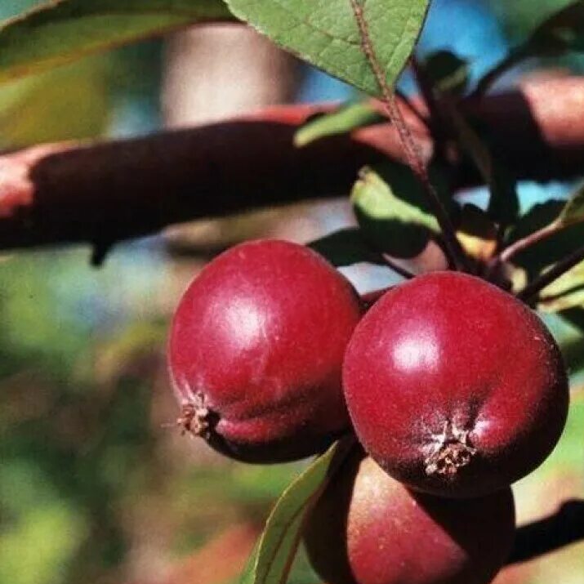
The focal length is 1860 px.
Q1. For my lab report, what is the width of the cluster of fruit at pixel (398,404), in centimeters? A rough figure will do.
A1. 6

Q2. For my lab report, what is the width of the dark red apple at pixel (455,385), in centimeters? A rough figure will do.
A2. 3

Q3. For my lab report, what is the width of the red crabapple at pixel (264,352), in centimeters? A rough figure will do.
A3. 4

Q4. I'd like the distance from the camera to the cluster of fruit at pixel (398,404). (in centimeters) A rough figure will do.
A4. 28

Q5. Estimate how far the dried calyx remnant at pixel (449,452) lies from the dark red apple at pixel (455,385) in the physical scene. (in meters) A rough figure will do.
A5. 0.01

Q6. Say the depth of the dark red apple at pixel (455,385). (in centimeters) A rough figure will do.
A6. 28

